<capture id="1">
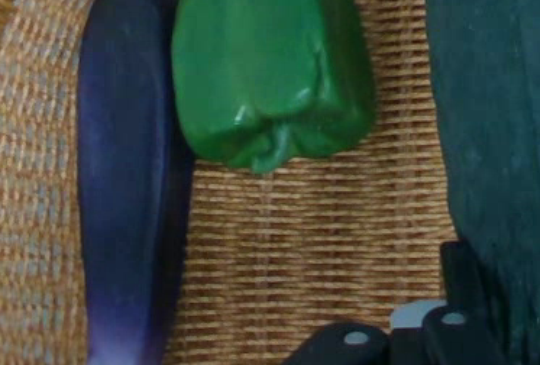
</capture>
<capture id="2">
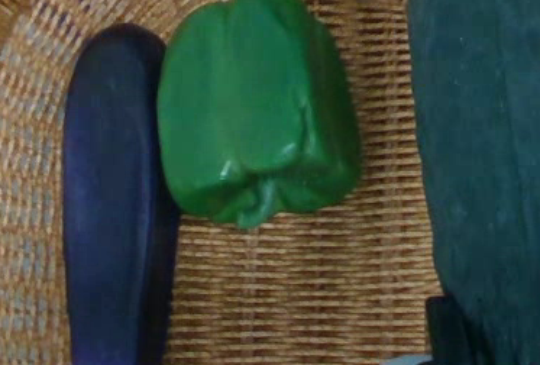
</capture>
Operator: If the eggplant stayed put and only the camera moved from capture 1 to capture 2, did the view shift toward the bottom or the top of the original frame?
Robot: the top
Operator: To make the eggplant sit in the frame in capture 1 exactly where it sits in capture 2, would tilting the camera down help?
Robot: no
